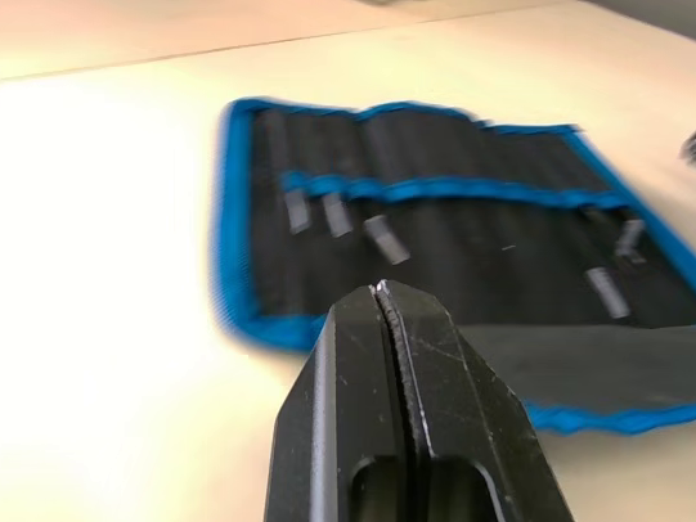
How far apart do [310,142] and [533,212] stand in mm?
109

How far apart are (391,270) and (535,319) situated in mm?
56

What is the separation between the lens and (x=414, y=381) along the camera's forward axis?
0.07 meters

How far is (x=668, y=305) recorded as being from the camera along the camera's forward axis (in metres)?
0.21

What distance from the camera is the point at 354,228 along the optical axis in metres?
0.20

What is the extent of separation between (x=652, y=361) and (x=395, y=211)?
0.11m

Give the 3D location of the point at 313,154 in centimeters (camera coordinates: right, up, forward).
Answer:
(-1.6, 4.9, 23.2)

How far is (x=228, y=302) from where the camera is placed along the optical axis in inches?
6.39

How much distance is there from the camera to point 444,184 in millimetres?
233

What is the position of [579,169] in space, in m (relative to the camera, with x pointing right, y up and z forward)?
(0.128, 0.051, 0.280)

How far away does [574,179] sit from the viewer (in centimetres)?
27.0

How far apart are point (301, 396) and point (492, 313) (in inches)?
5.19

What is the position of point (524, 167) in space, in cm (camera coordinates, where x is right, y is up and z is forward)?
(9.2, 4.9, 26.6)

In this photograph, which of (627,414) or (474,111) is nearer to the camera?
(627,414)

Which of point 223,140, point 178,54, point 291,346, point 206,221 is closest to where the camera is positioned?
point 291,346

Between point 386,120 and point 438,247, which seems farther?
point 386,120

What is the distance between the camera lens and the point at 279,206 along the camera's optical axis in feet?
0.66

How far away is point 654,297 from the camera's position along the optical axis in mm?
214

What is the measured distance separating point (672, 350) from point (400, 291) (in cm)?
15.5

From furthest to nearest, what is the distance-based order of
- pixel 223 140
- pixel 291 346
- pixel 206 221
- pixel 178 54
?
pixel 178 54 → pixel 223 140 → pixel 206 221 → pixel 291 346

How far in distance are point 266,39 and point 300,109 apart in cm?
10.2

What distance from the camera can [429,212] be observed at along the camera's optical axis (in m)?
0.22
